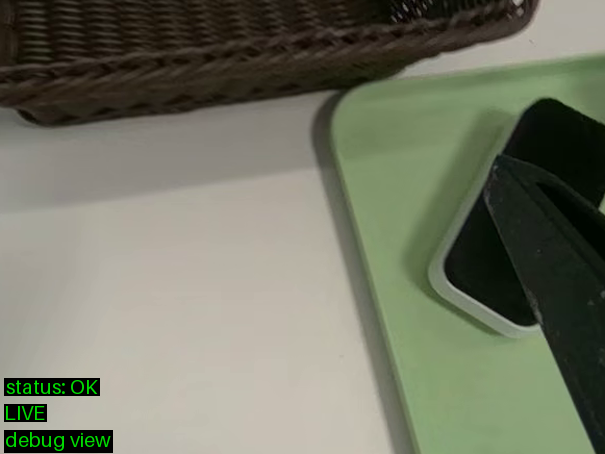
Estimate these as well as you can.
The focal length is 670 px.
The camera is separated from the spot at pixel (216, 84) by 36.0 centimeters.
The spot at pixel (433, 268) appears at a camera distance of 36.4 centimeters.
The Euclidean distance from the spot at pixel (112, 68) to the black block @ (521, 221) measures 21.0 centimeters.
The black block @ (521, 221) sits 12.0 centimeters from the camera.
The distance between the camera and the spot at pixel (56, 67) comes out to 27.4 centimeters.
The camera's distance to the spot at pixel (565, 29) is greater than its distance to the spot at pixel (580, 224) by 35.2 centimeters.
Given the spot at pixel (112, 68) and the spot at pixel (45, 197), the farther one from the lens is the spot at pixel (45, 197).
